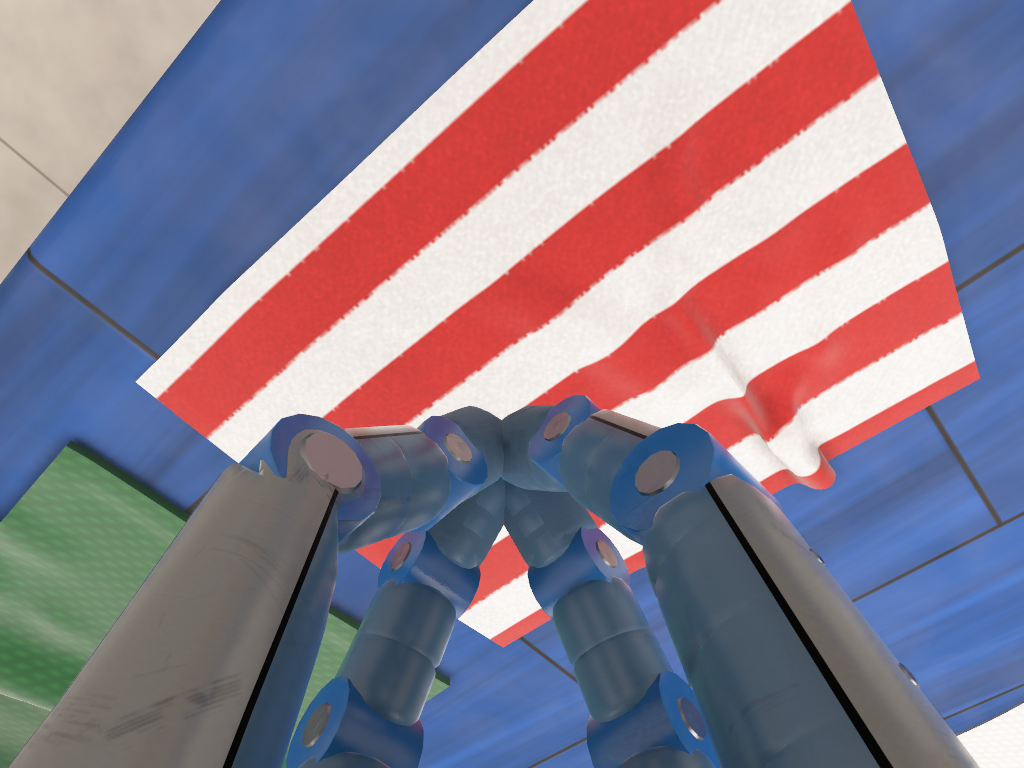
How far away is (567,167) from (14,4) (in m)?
1.01

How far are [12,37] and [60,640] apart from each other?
0.92 metres

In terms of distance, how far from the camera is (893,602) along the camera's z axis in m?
0.30

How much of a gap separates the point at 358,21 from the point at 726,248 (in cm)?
14.3

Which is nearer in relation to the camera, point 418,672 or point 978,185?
point 418,672

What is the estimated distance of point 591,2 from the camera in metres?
0.18

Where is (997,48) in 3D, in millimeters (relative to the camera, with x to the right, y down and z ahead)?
(153, -106, 185)

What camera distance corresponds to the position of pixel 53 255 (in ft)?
0.69

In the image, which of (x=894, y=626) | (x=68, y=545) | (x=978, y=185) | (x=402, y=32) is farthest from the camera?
(x=894, y=626)

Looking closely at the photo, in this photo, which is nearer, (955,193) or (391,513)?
(391,513)

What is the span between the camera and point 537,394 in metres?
0.24

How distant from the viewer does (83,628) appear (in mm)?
294

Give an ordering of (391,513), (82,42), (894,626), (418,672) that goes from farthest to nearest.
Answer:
(82,42) > (894,626) > (418,672) > (391,513)

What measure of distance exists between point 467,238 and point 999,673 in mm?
382

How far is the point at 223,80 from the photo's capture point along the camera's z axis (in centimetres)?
18.6

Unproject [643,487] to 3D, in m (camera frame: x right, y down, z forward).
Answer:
(0.018, 0.014, 0.079)

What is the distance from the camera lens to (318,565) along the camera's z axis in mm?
65

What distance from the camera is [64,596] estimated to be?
0.28 metres

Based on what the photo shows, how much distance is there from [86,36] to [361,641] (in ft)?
3.40

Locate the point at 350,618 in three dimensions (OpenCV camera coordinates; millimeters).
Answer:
(-82, 119, 299)

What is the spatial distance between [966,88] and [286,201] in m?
0.23

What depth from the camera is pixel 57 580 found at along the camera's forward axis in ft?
0.92

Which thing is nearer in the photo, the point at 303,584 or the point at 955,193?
the point at 303,584
